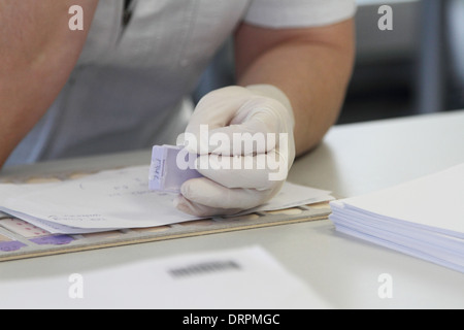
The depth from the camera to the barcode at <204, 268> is 28.4 inches.
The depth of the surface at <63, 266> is 31.8 inches.
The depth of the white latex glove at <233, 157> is 34.8 inches.
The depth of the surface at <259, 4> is 49.4 inches.
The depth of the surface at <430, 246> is 31.8 inches.
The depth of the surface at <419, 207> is 33.3 inches.
